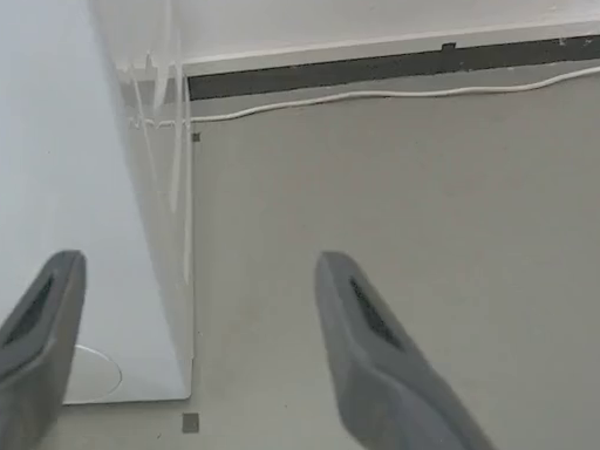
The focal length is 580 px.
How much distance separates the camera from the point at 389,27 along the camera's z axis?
2.855 ft

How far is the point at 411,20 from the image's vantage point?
0.87 meters

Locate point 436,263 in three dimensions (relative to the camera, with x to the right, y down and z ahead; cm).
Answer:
(14.9, 4.3, 68.6)

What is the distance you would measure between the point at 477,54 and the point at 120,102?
73.3 centimetres

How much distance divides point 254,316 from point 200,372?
8.8cm

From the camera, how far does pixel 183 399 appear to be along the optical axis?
55.5 centimetres

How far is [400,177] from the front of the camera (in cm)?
78.1

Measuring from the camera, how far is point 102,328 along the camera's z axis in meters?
0.43

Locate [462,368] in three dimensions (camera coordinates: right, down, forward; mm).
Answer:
(155, 140, 596)

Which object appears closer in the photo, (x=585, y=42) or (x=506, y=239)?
(x=506, y=239)

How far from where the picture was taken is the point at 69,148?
0.30 metres

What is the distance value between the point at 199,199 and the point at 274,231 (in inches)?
4.57

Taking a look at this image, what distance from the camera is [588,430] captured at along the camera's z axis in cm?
55.8

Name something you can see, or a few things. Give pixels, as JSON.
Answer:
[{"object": "white cable", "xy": [435, 95]}]

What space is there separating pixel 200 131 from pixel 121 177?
1.798 ft

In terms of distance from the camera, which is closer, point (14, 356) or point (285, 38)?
point (14, 356)

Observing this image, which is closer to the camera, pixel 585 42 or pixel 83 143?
pixel 83 143

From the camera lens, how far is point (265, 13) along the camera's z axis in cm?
83.2
